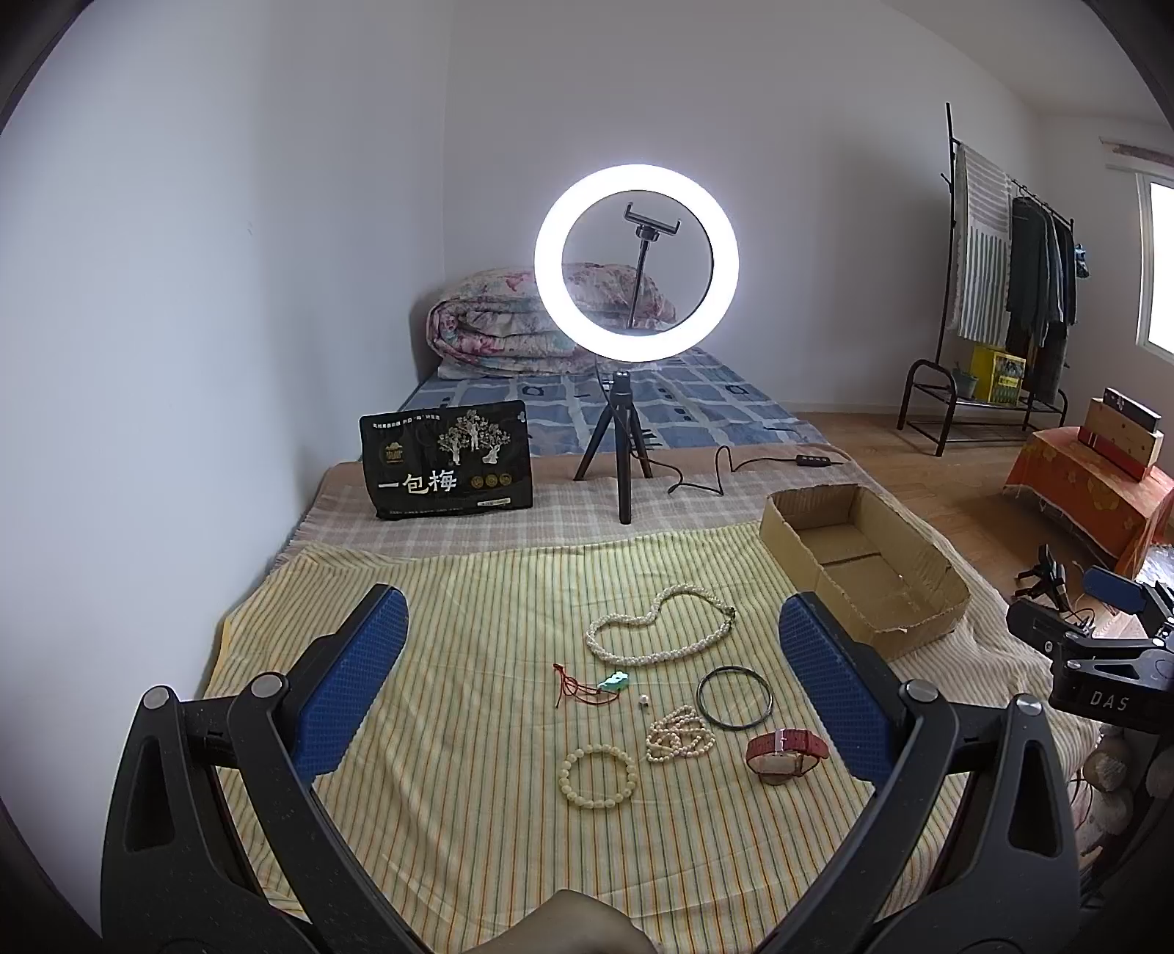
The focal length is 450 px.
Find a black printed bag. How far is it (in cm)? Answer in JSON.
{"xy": [438, 461], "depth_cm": 59.0}
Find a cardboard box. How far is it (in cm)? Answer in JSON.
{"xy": [841, 544], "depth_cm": 52.6}
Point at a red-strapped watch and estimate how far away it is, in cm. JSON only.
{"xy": [784, 753], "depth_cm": 24.9}
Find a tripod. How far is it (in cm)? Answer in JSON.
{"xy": [629, 439], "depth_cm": 61.9}
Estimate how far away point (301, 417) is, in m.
0.594
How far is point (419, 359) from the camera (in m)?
1.292
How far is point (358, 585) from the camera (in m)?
0.460
